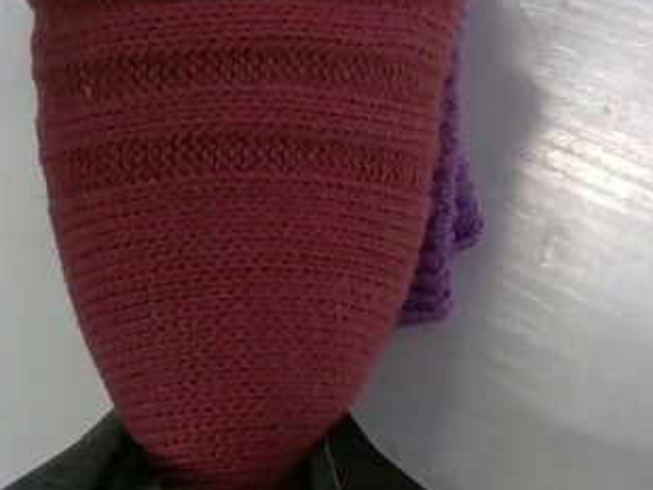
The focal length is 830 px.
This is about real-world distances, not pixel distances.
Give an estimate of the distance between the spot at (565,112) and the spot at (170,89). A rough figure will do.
7 cm
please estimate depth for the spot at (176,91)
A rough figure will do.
10 cm
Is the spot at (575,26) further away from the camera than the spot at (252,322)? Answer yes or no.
yes
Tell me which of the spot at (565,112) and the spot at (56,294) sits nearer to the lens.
the spot at (565,112)
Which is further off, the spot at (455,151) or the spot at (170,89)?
the spot at (455,151)
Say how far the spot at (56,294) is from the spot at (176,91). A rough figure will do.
9 cm
